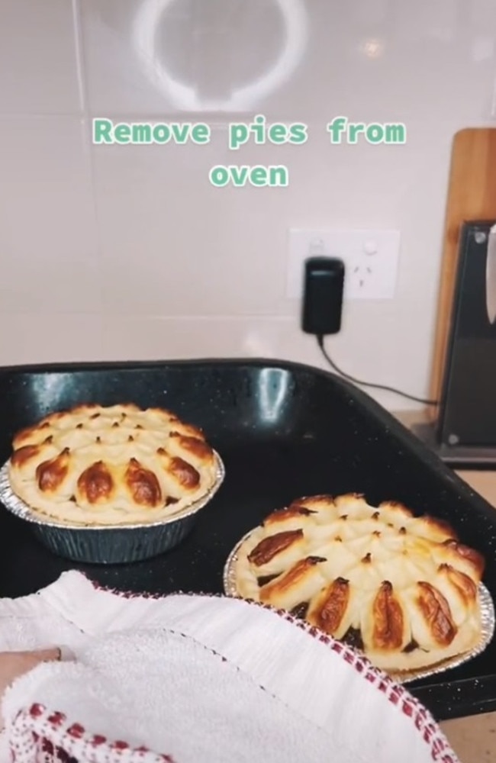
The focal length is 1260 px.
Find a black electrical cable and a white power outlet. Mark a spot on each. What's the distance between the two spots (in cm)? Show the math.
Black electrical cable: at (368, 383), depth ≈ 136.5 cm
White power outlet: at (356, 259), depth ≈ 130.7 cm
Gap in the image plane ≈ 12.9 cm
Depth gap = 136.5 − 130.7 = 5.8 cm
Total distance = √(gap in the image plane² + depth gap²) = √(12.9² + 5.8²) = 14.1 cm
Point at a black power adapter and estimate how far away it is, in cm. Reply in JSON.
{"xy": [323, 295], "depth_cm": 130.5}
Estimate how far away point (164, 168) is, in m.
1.268
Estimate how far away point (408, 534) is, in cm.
102.5
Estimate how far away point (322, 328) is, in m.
1.325
